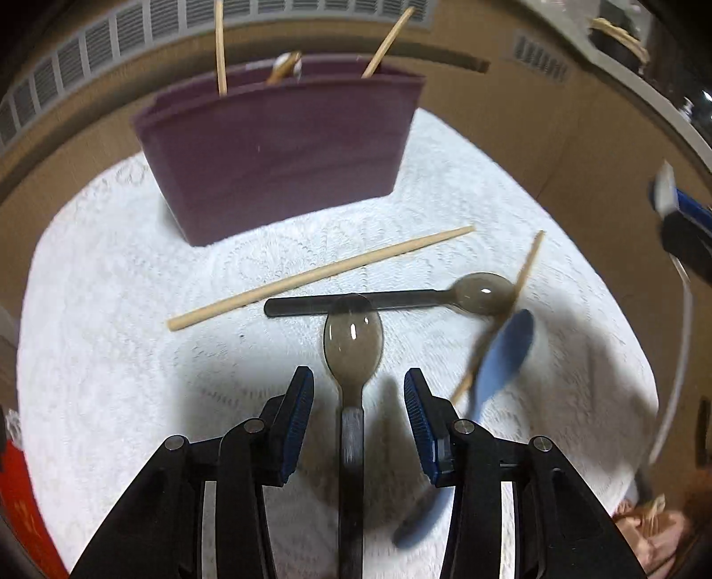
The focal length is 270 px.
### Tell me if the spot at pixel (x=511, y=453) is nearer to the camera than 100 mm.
Yes

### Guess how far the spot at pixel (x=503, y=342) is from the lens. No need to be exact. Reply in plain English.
From the viewpoint of this photo, the spot at pixel (x=503, y=342) is 147 mm away.

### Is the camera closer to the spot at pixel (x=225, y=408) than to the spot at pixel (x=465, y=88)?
Yes

